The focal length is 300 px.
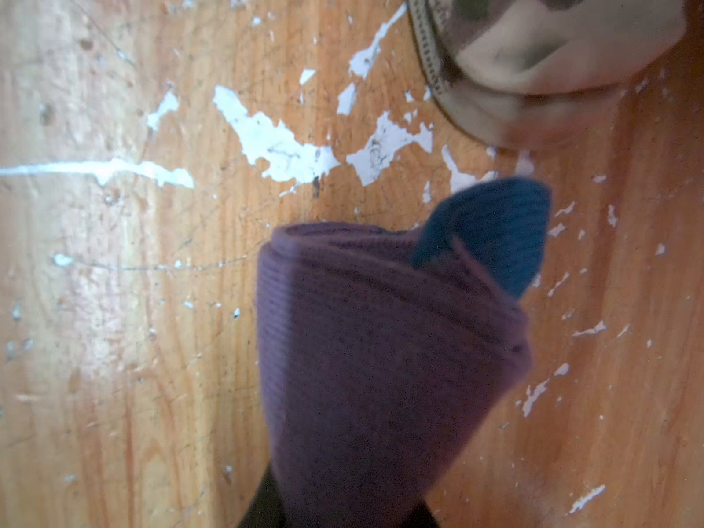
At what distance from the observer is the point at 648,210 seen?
0.502 ft

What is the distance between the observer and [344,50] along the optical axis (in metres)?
0.09

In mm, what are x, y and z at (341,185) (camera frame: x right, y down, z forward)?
(-4, -24, 96)

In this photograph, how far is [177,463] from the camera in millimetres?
94

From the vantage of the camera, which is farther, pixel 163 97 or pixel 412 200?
pixel 412 200

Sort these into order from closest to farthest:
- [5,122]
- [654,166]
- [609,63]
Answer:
[5,122] < [609,63] < [654,166]

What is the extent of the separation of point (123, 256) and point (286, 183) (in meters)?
0.05

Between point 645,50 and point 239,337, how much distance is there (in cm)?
14.7

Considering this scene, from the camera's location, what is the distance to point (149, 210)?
0.257 ft

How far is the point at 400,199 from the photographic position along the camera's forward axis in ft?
0.34

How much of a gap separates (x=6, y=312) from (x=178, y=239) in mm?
44

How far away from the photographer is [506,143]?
0.357ft

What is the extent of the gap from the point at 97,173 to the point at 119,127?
0.01 m

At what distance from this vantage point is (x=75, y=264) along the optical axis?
7.5 centimetres

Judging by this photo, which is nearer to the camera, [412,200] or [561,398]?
[412,200]

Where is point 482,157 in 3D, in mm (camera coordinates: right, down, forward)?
(49, -38, 113)

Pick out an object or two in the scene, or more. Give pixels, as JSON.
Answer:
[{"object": "purple sock", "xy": [380, 357]}]

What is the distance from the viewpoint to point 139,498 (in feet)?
0.30
